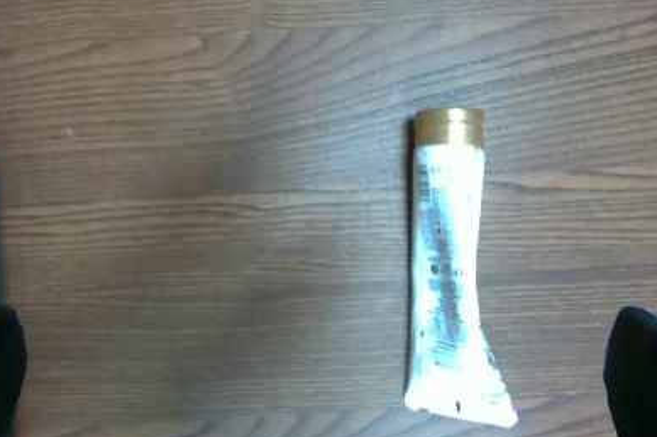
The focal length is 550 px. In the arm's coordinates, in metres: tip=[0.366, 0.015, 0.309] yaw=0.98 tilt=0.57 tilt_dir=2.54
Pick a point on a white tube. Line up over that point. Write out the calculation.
White tube: pixel (458, 388)
Where the gripper would land: (302, 237)
Error right in the picture: about 0.104 m
Error up in the picture: about -0.096 m
Picture right, in the arm's axes = (cos(yaw), sin(yaw)) = (cos(0.98), sin(0.98)) = (0.557, 0.830)
Picture up, in the arm's axes = (-sin(yaw), cos(yaw)) = (-0.830, 0.557)
Move = error right * picture right + error up * picture up = 0.104 * (0.557, 0.830) + (-0.096) * (-0.830, 0.557) = (0.138, 0.033) m
New position = tip + move = (0.366, 0.015) + (0.138, 0.033) = (0.504, 0.048) m
Distance to move = sqrt(0.138^2 + 0.033^2) = 0.142 m
Lined up before the move (within 0.02 m)? 0.142 >= 0.02, so no
